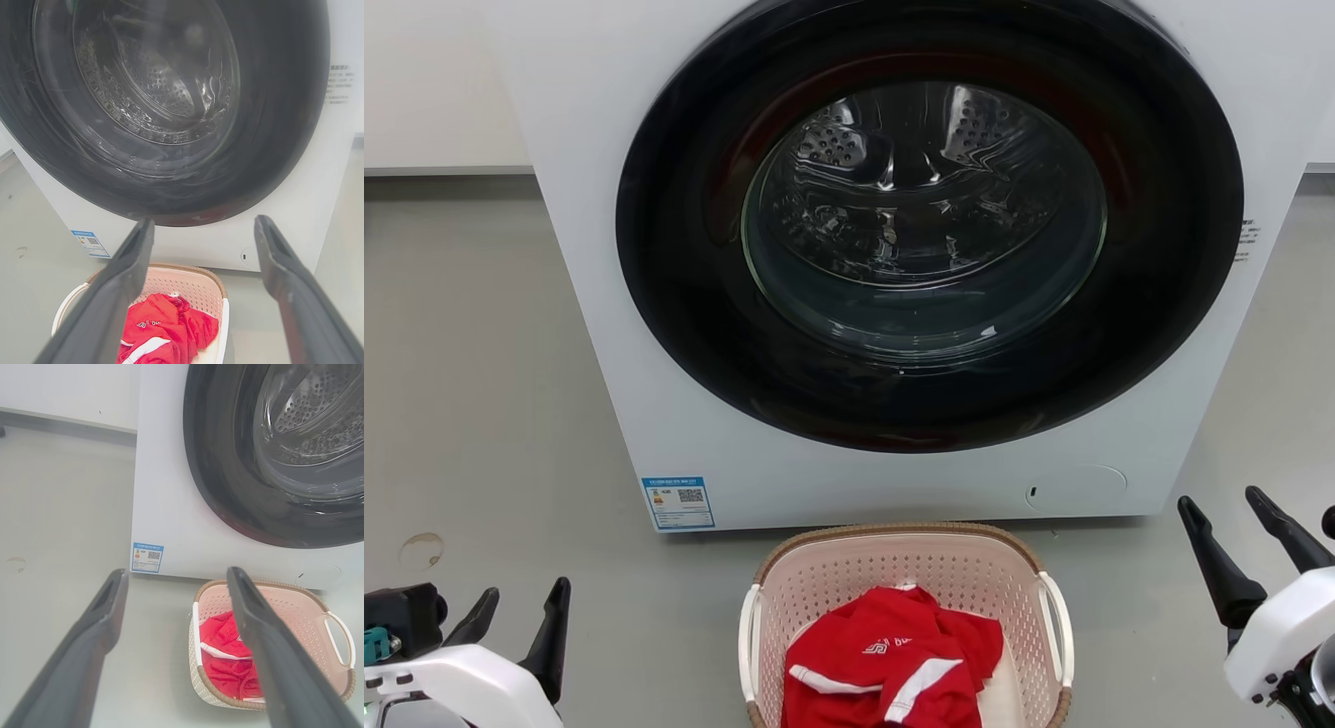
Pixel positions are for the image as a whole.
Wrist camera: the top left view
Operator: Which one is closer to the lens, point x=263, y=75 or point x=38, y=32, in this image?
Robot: point x=263, y=75
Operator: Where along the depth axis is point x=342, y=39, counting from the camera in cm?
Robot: 24.7
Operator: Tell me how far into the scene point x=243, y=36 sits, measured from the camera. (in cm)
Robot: 26.3
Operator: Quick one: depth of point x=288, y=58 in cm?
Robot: 24.8
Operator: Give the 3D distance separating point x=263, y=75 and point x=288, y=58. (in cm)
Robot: 3.1
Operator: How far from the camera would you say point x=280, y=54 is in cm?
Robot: 25.0
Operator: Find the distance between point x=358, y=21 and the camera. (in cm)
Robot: 23.4
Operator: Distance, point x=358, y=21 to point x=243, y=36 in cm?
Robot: 11.1
